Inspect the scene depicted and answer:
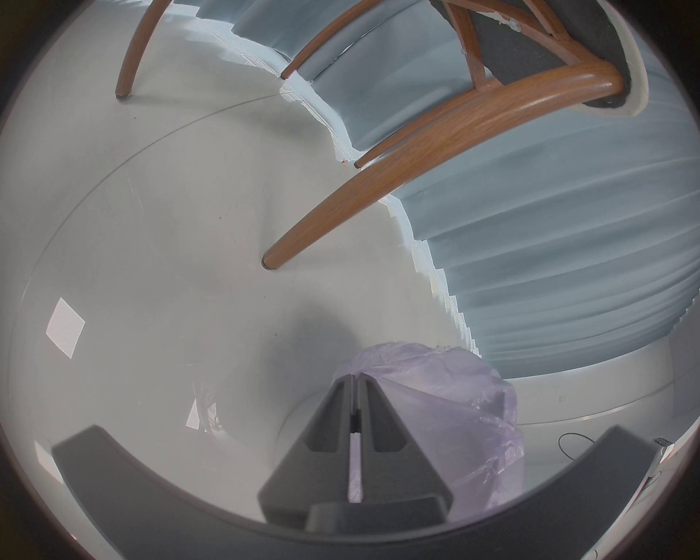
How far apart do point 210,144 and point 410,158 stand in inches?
11.58

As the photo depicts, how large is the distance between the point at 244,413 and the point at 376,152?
0.61 meters

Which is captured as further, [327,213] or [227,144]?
[227,144]

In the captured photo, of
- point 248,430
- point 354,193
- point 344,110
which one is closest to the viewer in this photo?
point 354,193

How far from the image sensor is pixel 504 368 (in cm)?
151.9

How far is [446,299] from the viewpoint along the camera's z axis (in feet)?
2.95

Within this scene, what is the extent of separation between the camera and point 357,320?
367mm

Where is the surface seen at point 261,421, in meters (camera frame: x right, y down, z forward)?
(-0.111, 0.177, 0.190)

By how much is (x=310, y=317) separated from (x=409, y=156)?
24.8 centimetres

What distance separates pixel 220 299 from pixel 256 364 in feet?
0.29

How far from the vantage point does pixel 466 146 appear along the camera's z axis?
3.84 inches

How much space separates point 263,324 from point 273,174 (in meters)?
0.25

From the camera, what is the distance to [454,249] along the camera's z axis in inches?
25.83

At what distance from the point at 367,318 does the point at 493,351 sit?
1542mm

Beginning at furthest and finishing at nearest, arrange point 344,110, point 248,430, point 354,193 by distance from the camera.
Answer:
point 344,110
point 248,430
point 354,193

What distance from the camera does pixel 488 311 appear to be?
0.92 m

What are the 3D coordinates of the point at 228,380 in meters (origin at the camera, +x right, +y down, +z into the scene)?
(-0.139, 0.115, 0.179)

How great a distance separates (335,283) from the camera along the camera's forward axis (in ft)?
1.13

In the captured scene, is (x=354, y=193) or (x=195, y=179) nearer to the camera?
(x=354, y=193)

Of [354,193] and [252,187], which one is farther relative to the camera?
[252,187]

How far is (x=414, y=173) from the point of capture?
0.397 feet

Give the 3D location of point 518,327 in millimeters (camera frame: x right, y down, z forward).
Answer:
(1063, 294, 921)

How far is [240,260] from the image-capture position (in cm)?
22.3
